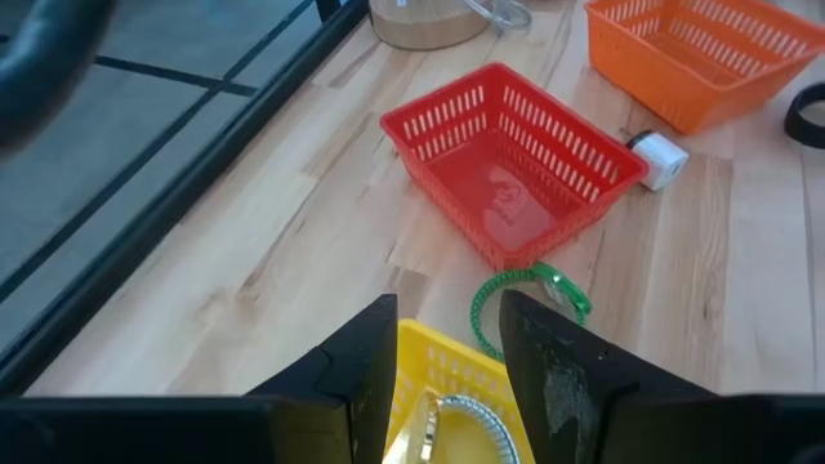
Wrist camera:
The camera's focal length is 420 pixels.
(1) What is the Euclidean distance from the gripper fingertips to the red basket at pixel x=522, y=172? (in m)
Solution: 0.247
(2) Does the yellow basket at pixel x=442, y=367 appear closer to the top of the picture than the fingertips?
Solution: no
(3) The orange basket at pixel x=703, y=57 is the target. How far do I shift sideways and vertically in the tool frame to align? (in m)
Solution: 0.254 right and 0.080 up
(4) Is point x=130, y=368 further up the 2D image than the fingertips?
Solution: no
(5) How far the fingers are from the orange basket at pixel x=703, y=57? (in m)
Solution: 0.416
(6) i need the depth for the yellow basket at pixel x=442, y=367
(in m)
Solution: 0.217
